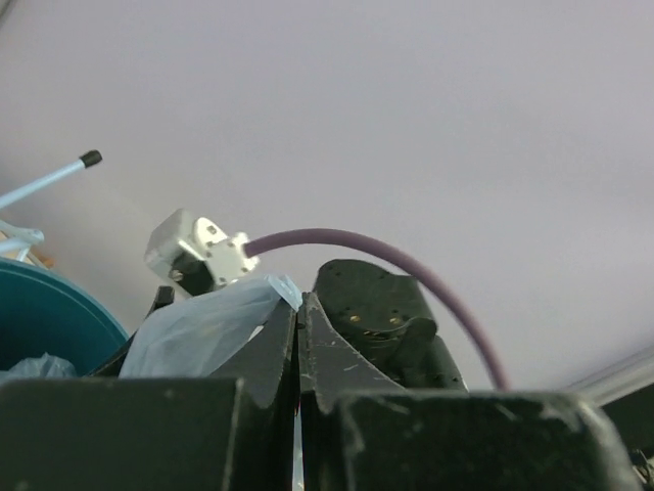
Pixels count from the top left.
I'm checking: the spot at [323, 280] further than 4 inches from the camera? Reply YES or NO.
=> YES
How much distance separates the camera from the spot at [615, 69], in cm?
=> 55.1 centimetres
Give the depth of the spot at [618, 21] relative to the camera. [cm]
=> 53.2 centimetres
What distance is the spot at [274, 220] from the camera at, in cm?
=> 67.7 centimetres
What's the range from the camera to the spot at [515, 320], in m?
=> 0.690 metres
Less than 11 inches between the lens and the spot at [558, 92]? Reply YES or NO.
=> NO
